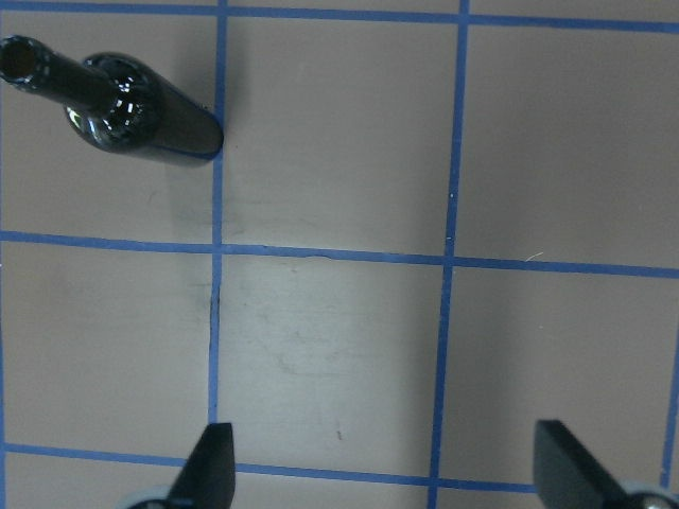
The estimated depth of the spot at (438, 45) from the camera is 0.486 meters.
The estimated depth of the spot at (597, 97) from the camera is 0.483 meters.
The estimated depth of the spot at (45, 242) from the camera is 0.525 meters.
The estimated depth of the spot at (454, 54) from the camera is 0.487 meters.
